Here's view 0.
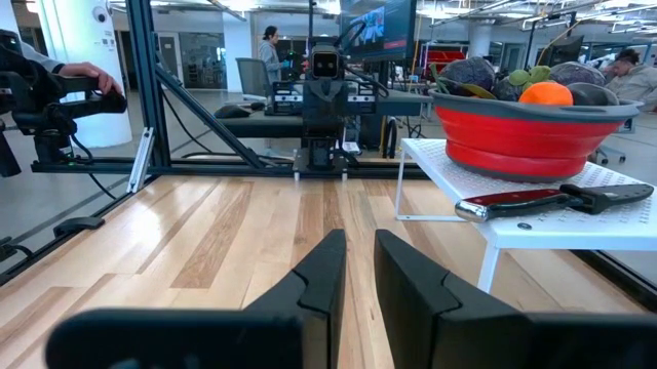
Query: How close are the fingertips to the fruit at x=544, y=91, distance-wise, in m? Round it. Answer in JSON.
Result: {"answer_m": 0.28}
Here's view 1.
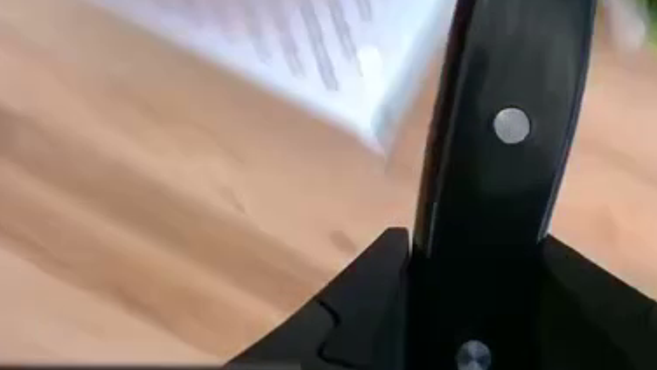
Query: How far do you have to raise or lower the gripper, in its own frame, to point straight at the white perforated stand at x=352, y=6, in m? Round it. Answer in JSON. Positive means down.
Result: {"down_m": -0.03}
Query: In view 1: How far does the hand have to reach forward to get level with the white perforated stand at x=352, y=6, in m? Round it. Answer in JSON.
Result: {"answer_m": 0.15}
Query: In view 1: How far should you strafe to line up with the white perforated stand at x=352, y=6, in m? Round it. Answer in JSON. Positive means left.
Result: {"left_m": 0.04}
